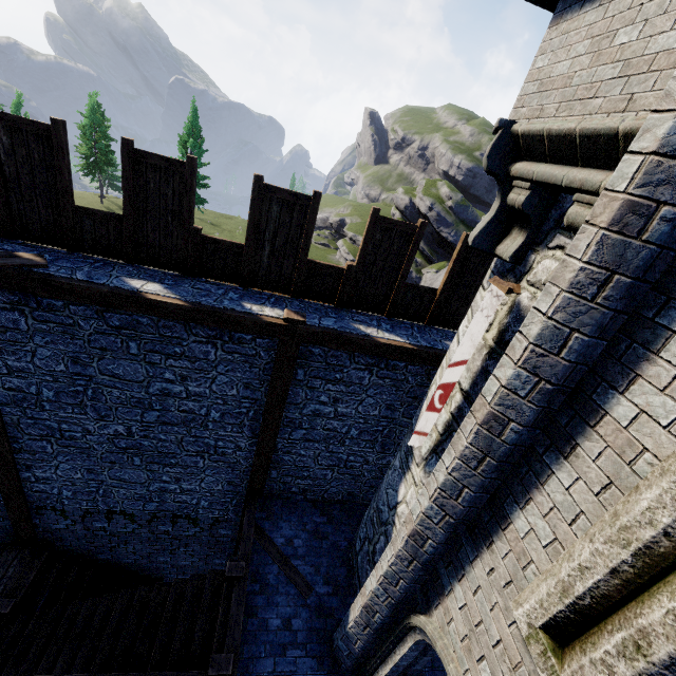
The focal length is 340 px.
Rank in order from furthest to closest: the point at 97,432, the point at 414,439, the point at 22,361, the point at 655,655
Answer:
the point at 97,432
the point at 22,361
the point at 414,439
the point at 655,655

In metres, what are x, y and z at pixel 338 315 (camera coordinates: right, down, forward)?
(0.01, -0.45, 6.66)

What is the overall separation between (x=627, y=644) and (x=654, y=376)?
1761 millimetres

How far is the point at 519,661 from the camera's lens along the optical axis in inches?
120

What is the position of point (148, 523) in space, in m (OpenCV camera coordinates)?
(-4.81, 4.70, 8.57)

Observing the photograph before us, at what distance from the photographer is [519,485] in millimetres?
3410

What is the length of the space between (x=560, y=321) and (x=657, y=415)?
34.7 inches

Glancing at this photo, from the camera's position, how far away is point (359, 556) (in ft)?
23.6

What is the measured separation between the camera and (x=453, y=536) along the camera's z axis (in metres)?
3.97

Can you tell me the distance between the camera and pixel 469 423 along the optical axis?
3.50 metres

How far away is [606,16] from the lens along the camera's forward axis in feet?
9.37

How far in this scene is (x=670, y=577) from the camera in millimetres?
2082

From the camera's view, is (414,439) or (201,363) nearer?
(414,439)

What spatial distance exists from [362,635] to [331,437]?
338 centimetres

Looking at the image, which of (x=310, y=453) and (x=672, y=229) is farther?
(x=310, y=453)

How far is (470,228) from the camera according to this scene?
49719 millimetres

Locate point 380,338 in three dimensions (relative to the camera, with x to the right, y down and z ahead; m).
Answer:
(0.80, 0.01, 6.36)

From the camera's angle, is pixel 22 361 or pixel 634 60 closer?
pixel 634 60

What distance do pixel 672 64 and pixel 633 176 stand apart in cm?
78

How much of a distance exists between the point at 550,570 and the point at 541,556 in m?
0.17

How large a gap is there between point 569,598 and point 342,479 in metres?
6.21

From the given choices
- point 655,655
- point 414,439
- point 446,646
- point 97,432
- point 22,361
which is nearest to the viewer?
point 655,655

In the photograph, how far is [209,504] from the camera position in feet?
27.6
